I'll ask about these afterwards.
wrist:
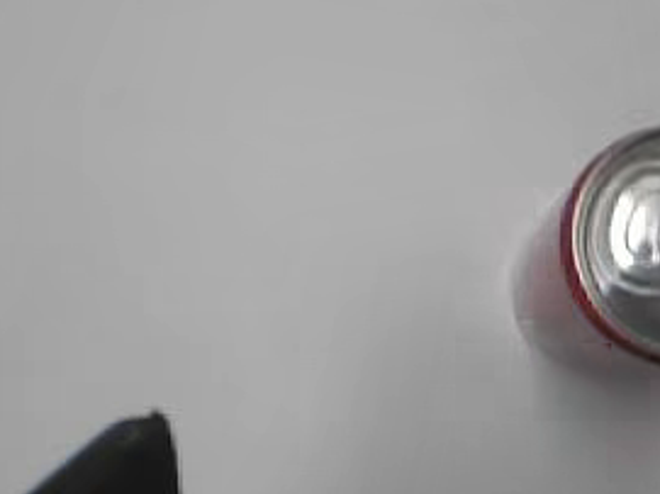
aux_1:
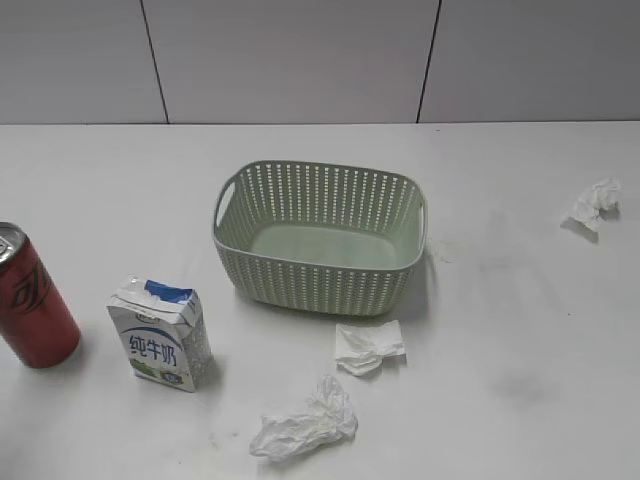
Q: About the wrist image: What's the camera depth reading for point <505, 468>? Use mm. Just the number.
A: 374
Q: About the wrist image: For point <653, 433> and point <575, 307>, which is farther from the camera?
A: point <653, 433>
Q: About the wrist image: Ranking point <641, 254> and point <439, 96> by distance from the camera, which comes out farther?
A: point <439, 96>
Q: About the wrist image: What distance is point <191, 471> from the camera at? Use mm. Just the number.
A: 379
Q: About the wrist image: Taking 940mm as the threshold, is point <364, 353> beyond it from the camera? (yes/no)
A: no
